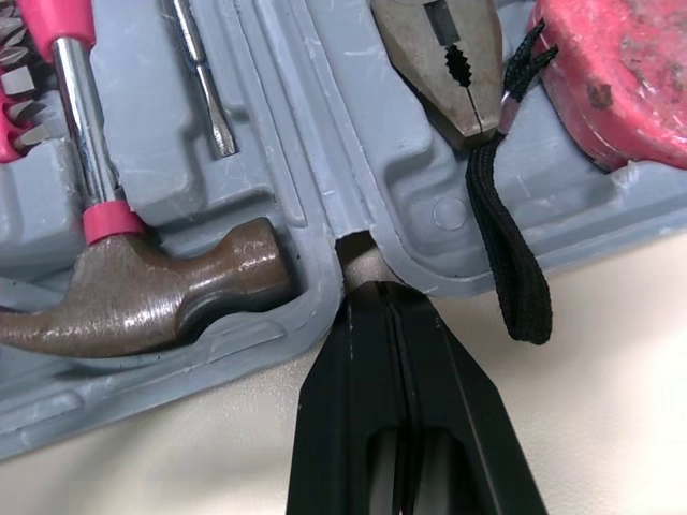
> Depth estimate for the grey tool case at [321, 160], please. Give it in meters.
0.090
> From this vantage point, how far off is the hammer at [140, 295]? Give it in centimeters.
8.7
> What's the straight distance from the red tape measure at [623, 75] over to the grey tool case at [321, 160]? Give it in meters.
0.067
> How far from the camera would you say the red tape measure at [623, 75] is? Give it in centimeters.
8.8
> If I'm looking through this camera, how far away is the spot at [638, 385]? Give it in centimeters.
9.5
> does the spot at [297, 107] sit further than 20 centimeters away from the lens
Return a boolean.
false
